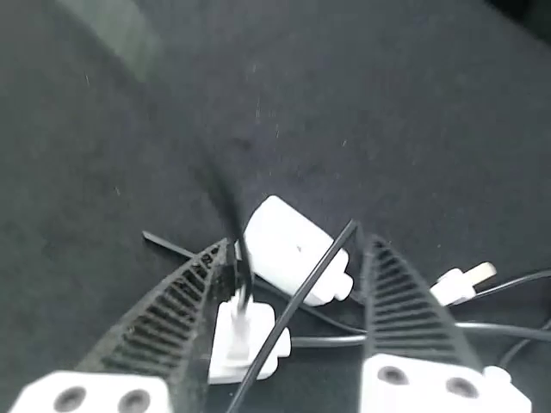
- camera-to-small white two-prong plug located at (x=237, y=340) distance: 15.8 cm
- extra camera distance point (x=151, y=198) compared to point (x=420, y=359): 11.9 cm
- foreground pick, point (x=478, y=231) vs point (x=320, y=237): point (x=320, y=237)
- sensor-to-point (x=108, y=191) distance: 20.4 cm
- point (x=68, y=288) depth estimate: 17.7 cm
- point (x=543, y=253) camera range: 22.6 cm
